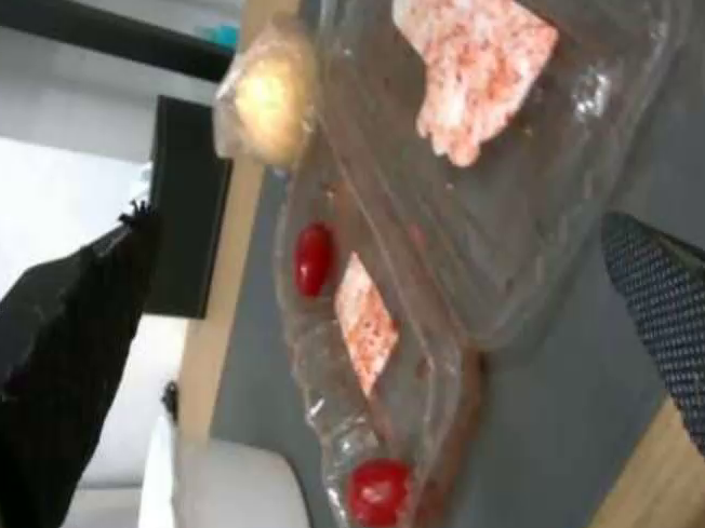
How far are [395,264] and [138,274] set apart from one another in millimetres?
181

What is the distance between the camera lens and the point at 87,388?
91 mm

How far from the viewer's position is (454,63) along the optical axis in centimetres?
24.1

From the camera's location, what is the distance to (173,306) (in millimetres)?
734

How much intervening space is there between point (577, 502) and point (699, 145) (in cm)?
9.0

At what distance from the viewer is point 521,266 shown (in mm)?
201

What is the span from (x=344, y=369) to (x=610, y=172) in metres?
0.173

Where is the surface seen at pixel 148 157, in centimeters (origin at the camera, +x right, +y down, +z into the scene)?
(-31.5, -12.4, 79.8)

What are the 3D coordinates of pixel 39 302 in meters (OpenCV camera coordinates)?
(-0.052, 0.005, 0.087)

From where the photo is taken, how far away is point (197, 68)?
0.872 metres

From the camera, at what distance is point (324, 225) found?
35.6 cm

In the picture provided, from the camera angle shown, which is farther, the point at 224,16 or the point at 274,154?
the point at 224,16

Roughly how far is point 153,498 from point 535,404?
1.174ft

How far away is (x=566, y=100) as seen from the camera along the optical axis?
18.5 cm

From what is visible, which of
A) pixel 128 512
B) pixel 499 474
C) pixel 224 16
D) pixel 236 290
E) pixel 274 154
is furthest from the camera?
pixel 224 16

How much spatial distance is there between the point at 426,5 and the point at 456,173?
0.075 metres

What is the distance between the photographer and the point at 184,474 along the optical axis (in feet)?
1.067

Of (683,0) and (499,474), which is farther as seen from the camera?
(499,474)

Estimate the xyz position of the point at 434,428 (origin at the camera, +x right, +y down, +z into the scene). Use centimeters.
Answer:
(3.5, 5.3, 23.2)

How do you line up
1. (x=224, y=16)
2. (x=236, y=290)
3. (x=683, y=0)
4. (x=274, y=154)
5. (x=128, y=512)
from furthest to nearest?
(x=224, y=16)
(x=128, y=512)
(x=236, y=290)
(x=274, y=154)
(x=683, y=0)

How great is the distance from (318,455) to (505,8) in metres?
0.242

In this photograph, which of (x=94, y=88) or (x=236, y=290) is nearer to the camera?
(x=236, y=290)

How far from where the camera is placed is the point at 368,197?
30.3 cm
